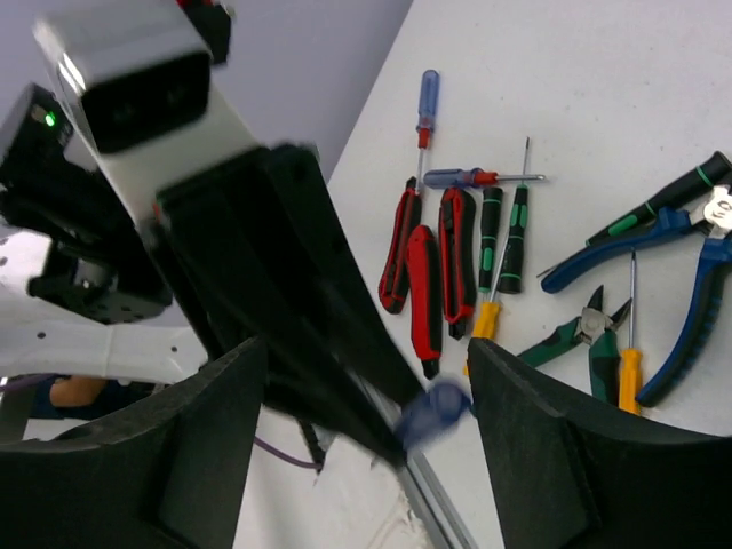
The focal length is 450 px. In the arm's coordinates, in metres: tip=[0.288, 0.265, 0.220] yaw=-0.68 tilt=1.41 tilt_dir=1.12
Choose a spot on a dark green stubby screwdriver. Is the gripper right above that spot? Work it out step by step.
Dark green stubby screwdriver: at (511, 269)
Going straight down, the gripper lands at: (669, 409)
Gap right in the picture ≈ -0.084 m
Gap up in the picture ≈ 0.126 m
Picture right, in the arm's axes = (cos(yaw), sin(yaw)) = (cos(-0.68), sin(-0.68)) = (0.778, -0.629)
Picture up, in the arm's axes = (-sin(yaw), cos(yaw)) = (0.629, 0.778)
Move = gap right · picture right + gap up · picture up = -0.084 · (0.778, -0.629) + 0.126 · (0.629, 0.778) = (0.014, 0.151) m
Goal = tip + move = (0.288, 0.265) + (0.014, 0.151) = (0.302, 0.416) m
Distance to move = √(0.014² + 0.151²) = 0.152 m
Lined up (within 0.02 m)? 0.152 ≥ 0.02, so no
